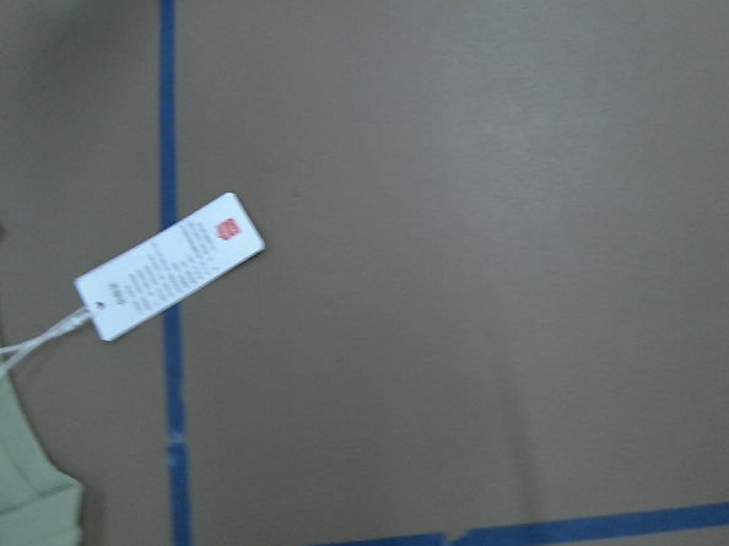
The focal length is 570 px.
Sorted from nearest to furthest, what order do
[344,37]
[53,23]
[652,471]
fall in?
[652,471] → [344,37] → [53,23]

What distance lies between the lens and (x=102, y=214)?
1.082 ft

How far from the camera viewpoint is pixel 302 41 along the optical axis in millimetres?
351

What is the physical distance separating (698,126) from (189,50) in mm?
303

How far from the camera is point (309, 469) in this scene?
0.911 ft

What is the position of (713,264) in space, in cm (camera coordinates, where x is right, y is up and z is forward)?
(18.0, 0.4, 28.8)

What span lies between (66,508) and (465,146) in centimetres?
28.1

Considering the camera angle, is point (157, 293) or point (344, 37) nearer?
point (157, 293)

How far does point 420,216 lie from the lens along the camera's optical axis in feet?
1.020

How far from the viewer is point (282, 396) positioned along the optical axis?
0.289 meters

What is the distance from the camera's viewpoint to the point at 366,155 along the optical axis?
1.064ft

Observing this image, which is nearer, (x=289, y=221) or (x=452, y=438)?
(x=452, y=438)

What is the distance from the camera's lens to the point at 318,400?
0.287m

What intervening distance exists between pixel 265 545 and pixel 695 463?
0.206m

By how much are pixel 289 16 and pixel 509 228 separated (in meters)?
0.193

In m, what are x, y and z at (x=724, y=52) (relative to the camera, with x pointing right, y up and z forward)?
(0.207, 0.127, 0.322)

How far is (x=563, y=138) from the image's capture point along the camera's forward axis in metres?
0.315

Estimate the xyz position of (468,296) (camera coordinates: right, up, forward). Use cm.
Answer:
(5.4, -1.2, 29.6)

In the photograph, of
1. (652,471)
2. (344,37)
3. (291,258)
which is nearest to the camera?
(652,471)

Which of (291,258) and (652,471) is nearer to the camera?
(652,471)

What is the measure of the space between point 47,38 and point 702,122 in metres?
0.402

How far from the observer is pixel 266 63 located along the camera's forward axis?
349 millimetres

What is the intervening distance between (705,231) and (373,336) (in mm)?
182
